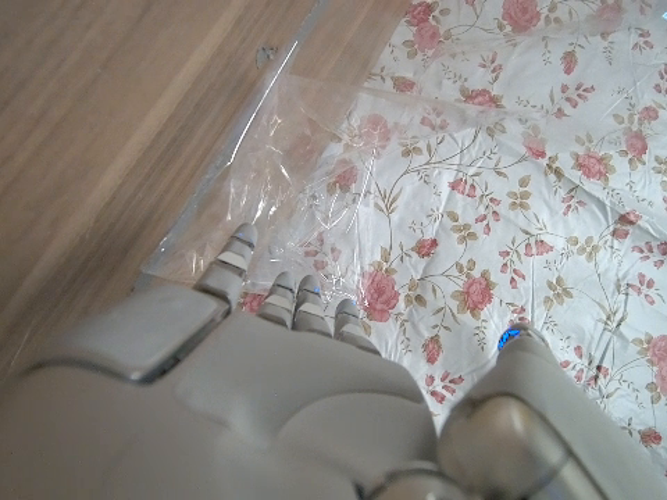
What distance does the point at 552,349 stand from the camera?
0.524 meters

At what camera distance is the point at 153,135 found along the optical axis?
0.596 ft

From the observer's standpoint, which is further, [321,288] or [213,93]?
[321,288]

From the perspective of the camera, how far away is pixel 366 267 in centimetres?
54.9

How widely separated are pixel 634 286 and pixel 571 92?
0.365 metres

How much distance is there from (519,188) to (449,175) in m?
0.136

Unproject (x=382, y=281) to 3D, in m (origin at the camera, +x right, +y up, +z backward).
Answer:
(0.090, -0.052, -0.549)

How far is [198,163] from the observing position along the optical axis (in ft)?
0.757

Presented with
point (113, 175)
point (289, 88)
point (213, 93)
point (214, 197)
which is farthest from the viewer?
point (289, 88)

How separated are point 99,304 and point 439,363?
48.6 cm

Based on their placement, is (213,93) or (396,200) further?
(396,200)

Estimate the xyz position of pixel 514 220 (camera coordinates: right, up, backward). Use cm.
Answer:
(34.4, 5.2, -56.7)

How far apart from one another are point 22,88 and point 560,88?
764mm

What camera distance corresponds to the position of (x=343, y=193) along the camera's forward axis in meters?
0.557

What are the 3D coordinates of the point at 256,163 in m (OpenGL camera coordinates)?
(-0.076, 0.080, -0.315)

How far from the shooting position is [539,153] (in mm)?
567

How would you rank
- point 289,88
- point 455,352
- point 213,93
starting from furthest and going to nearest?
point 455,352 → point 289,88 → point 213,93

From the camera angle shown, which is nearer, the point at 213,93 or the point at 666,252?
the point at 213,93

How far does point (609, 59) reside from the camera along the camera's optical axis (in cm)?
59.5

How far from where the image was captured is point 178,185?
22.3cm

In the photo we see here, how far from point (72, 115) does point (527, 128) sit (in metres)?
0.667

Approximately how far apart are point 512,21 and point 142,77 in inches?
27.98

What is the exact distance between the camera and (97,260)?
19.0cm
